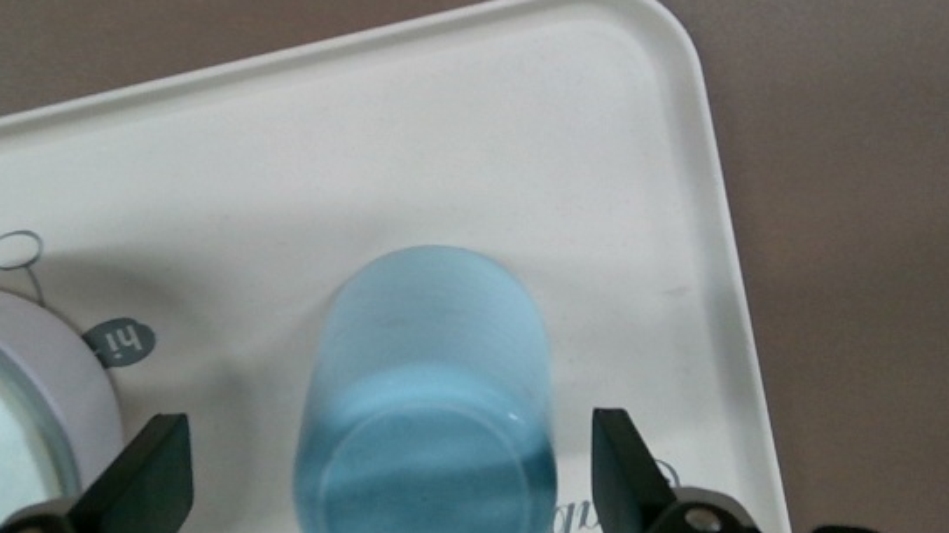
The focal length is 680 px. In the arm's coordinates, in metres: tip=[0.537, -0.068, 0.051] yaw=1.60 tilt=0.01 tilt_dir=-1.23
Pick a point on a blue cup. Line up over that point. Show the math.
Blue cup: at (427, 415)
Where the gripper would land: (394, 424)
Offset right in the picture ≈ 0.009 m
Offset up in the picture ≈ 0.016 m
Picture right, in the arm's axes = (cos(yaw), sin(yaw)) = (cos(1.60), sin(1.60)) = (-0.029, 1.000)
Picture up, in the arm's axes = (-sin(yaw), cos(yaw)) = (-1.000, -0.029)
Move = offset right × picture right + offset up × picture up = 0.009 × (-0.029, 1.000) + 0.016 × (-1.000, -0.029) = (-0.016, 0.009) m
New position = tip + move = (0.537, -0.068) + (-0.016, 0.009) = (0.521, -0.059) m
Distance to move = √((-0.016)² + 0.009²) = 0.018 m
Lined up before the move (within 0.02 m)? 0.018 < 0.02, so yes
